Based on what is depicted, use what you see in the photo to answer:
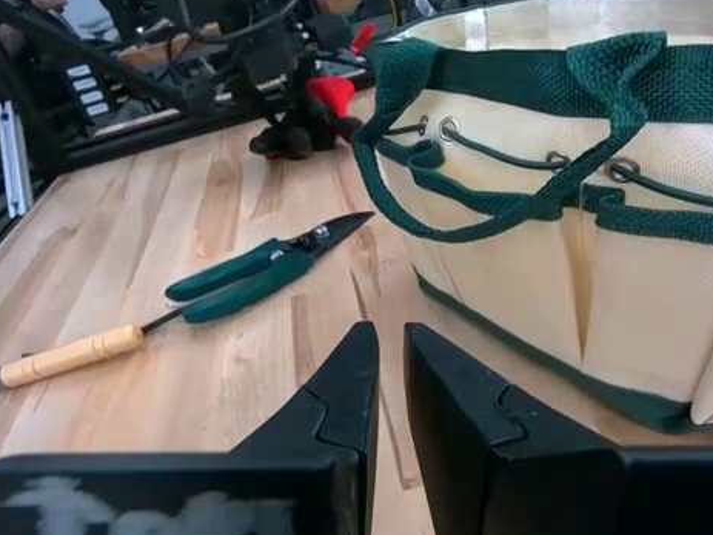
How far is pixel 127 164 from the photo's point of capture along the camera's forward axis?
64.7 cm

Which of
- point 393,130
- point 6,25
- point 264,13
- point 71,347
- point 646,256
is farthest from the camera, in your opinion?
point 6,25

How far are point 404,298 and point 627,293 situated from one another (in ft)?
0.494

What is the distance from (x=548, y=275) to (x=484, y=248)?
0.111 feet

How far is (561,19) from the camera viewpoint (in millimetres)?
256

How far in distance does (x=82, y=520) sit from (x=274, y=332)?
28.3cm

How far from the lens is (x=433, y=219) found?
23.6 centimetres

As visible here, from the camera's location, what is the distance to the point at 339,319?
313mm

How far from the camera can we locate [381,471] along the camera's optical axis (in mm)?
226

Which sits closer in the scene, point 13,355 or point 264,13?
point 13,355

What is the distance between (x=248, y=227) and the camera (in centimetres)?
43.6

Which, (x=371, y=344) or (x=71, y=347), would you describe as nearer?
(x=371, y=344)

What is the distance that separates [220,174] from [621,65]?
463mm

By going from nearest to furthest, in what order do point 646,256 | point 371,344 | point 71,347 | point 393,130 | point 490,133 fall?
point 371,344 < point 646,256 < point 490,133 < point 393,130 < point 71,347

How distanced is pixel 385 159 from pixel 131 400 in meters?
0.204

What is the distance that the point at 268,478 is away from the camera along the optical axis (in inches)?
1.40

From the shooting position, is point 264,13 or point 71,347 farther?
point 264,13

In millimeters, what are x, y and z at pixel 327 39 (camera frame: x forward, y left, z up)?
(504, 30, 230)

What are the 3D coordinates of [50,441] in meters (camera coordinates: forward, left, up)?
(0.284, 0.175, -0.099)

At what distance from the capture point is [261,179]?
1.670ft

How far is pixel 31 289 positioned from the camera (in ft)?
1.421

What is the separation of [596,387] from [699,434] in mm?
42

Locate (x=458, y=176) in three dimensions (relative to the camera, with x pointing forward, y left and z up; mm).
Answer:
(214, -43, 39)
